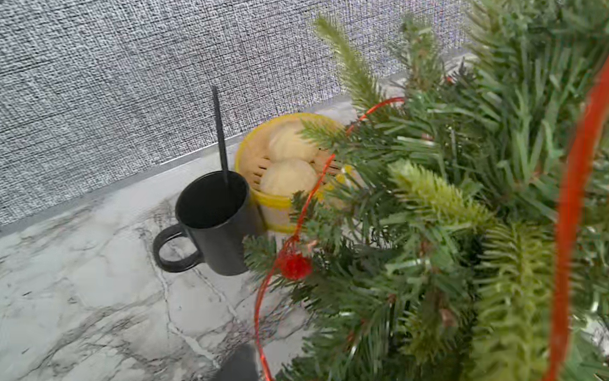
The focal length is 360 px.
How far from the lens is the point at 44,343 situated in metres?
0.460

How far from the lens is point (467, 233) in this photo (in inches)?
4.67

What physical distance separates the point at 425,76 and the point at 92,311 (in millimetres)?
466

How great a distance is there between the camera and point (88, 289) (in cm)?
49.3

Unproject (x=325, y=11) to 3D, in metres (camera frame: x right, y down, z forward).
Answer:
(0.038, -0.280, 0.581)

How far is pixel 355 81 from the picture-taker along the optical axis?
0.222 metres

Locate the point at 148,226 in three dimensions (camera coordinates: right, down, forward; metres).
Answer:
(-0.205, 0.043, 0.538)

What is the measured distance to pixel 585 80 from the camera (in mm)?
99

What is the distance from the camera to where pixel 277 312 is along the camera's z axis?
0.434m

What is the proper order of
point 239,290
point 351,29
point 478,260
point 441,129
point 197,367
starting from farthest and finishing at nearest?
point 351,29 → point 239,290 → point 197,367 → point 441,129 → point 478,260

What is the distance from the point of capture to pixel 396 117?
0.175 m

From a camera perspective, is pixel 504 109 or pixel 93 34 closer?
pixel 504 109

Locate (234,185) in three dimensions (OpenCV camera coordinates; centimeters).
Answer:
(-7.9, -0.7, 44.9)

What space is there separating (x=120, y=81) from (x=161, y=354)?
13.60 inches

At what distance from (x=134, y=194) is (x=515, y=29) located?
562mm

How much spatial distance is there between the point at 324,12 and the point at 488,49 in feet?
1.662

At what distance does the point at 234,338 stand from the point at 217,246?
0.314 feet

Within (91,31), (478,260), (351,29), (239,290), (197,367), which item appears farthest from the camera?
(351,29)

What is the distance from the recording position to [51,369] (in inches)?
17.36

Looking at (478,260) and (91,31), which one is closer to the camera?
(478,260)

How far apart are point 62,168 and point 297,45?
39.0 cm

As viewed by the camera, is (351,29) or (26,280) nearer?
(26,280)

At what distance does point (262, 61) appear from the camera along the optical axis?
59.9cm
